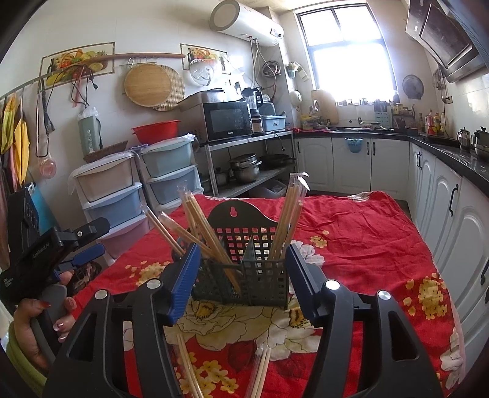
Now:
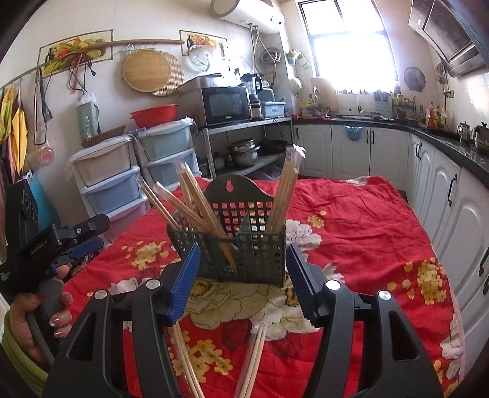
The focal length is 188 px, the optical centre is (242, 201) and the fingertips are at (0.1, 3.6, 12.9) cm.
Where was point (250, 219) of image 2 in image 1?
[254, 243]
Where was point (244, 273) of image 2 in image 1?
[249, 297]
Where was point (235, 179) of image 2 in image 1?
[239, 205]
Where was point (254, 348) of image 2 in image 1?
[259, 368]
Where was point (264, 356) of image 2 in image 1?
[268, 375]
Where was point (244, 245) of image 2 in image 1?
[248, 270]
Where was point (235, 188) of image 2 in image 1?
[239, 214]
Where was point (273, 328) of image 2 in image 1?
[278, 349]
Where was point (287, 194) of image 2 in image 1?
[291, 221]
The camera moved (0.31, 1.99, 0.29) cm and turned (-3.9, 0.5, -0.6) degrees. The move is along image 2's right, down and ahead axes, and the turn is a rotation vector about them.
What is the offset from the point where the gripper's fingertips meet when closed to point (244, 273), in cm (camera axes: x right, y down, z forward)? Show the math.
In image 1: (249, 297)
Lens distortion: small
With the camera's turn undone = (249, 297) rotated by (3.9, -0.5, 0.6) degrees = (246, 281)
Parallax in y = 281 − 273 = 8 px, too small to triangulate
Depth ≈ 27.5 cm
Right of the camera ≈ 0.3 cm
Down from the camera ≈ 11.1 cm
Offset = (right, down, depth) − fingertips = (0.3, 11.1, 27.5) − (0.1, 3.6, 12.9) = (0.2, 7.5, 14.6) cm
Between the fingers? no
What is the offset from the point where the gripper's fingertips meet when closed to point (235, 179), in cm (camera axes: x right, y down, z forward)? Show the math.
In image 1: (239, 205)
Lens distortion: small
With the camera's turn undone = (239, 205) rotated by (3.9, -0.5, 0.6) degrees = (237, 192)
Parallax in y = 192 − 179 = 13 px
Pixels from centre = 192 − 201 = -9 px
Depth = (focal length × move down − pixels from centre × move ahead) ÷ parallax = (188 × 1.99 − (-9) × 0.29) ÷ 13 = (374.12 − (-2.61)) ÷ 13 = 376.73 ÷ 13 = 29.0 cm
Right of the camera = (x − centre x) × depth ÷ focal length = (235 − 242) × 29.0 ÷ 188 = -1.1 cm
Down from the camera = (y − centre y) × depth ÷ focal length = (179 − 201) × 29.0 ÷ 188 = -3.4 cm
Offset = (right, down, depth) − fingertips = (-1.1, -3.4, 29.0) − (0.1, 3.6, 12.9) = (-1.2, -7.0, 16.1) cm
Between the fingers? no
